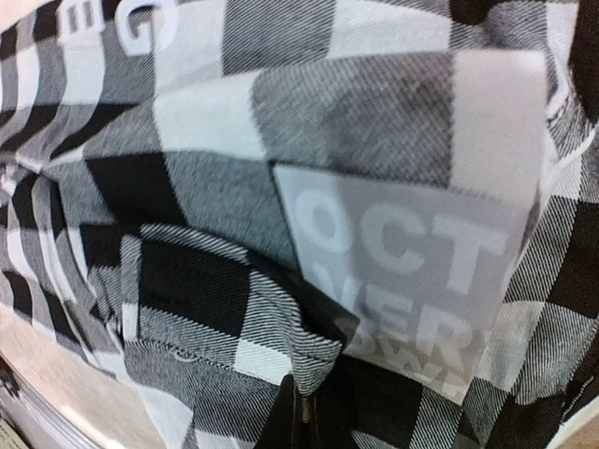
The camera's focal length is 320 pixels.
Q1. Which is the closer of the two, the spot at pixel (x=214, y=205) or the spot at pixel (x=279, y=131)?
[A] the spot at pixel (x=214, y=205)
[B] the spot at pixel (x=279, y=131)
A1. [B]

Q2. Find the distance between the spot at pixel (x=177, y=128) and the camera.
[A] 5.9 inches
[B] 3.0 inches
[C] 11.6 inches
A2. [B]

Q3. What's the length of the vector from the spot at pixel (x=145, y=169) to the spot at pixel (x=177, y=128)?
[A] 0.8 inches
[B] 3.0 inches
[C] 1.2 inches
[D] 1.9 inches
A3. [A]

Q4. Say the depth of the spot at pixel (x=92, y=162).
[A] 3.6 inches
[B] 8.0 inches
[C] 5.4 inches
A4. [A]

Q5. Can you tell how far the spot at pixel (x=145, y=169) is from the camera?
[A] 1.8 inches
[B] 6.4 inches
[C] 1.0 inches
[D] 3.4 inches
A5. [D]

Q6. How do the spot at pixel (x=318, y=256) and the spot at pixel (x=80, y=45) compare, which is closer to the camera?
[A] the spot at pixel (x=318, y=256)
[B] the spot at pixel (x=80, y=45)
A6. [A]

